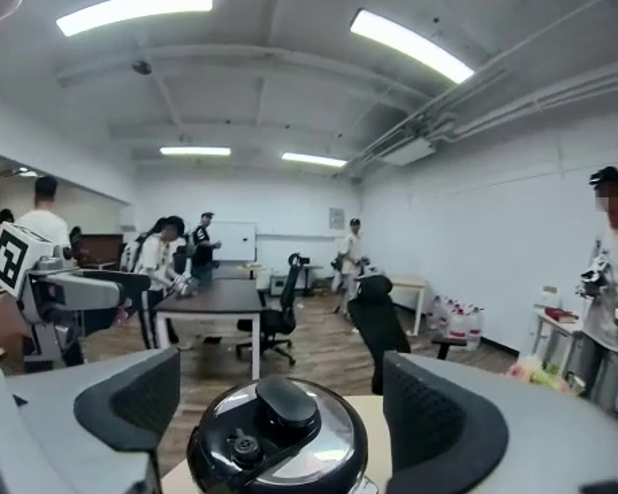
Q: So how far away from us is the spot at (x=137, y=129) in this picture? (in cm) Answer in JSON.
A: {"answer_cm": 277.2}
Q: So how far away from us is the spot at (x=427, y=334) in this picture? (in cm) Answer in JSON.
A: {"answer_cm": 271.8}
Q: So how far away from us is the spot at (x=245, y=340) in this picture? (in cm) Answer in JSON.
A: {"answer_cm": 232.0}
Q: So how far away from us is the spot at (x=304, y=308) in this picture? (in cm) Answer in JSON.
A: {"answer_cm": 387.1}
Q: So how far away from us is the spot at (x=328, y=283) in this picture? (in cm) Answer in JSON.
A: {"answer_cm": 526.4}
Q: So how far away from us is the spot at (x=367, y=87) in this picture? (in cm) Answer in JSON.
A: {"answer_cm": 244.6}
